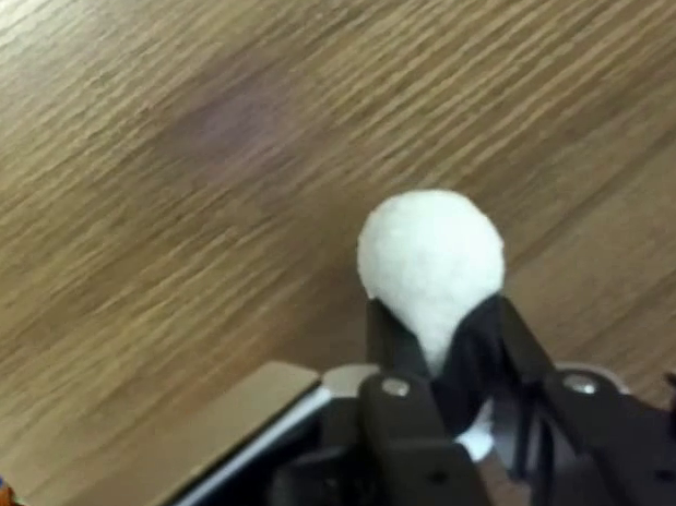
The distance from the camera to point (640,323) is 22.6 cm.
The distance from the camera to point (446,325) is 15.3 cm.
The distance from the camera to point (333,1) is 19.1 cm.
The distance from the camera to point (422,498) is 9.5 cm.
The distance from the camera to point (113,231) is 19.3 cm.
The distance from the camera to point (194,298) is 20.0 cm.
